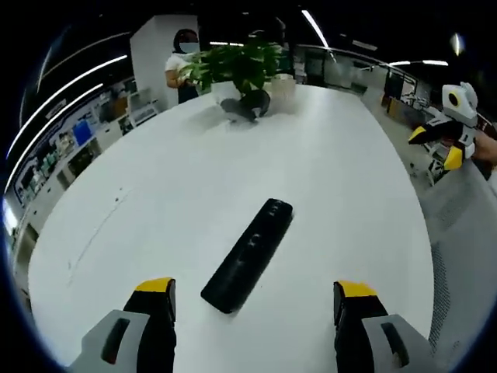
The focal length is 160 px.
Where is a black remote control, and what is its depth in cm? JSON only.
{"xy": [230, 285], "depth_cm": 14.2}
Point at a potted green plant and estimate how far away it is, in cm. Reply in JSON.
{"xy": [245, 66], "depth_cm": 38.2}
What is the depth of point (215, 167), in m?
0.297
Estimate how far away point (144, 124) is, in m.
0.656
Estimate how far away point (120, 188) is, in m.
0.286
